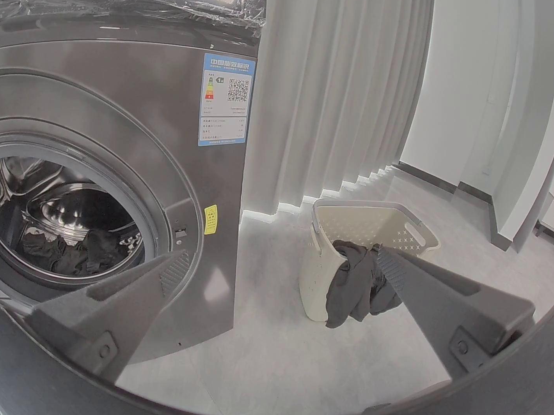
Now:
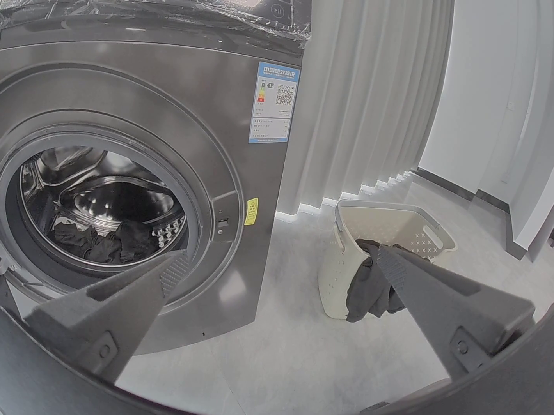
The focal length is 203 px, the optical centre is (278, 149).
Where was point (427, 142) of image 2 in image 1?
[407, 137]
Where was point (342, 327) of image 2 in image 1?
[324, 330]
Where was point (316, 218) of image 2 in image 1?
[297, 217]
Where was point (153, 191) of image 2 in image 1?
hidden
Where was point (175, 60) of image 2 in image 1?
[108, 57]
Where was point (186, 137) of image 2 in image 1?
[128, 142]
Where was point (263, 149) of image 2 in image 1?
[217, 152]
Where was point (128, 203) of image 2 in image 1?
[96, 211]
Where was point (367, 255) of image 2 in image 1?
[344, 259]
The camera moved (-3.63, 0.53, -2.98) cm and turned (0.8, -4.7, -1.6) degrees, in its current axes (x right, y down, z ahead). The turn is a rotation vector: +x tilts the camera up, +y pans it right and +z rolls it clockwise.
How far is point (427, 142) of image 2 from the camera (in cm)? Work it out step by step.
In image 1: (407, 137)
Lens distortion: too large to triangulate
Estimated depth ≈ 194.5 cm
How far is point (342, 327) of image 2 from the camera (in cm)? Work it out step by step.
In image 1: (324, 330)
Lens distortion: too large to triangulate
Estimated depth ≈ 51.4 cm
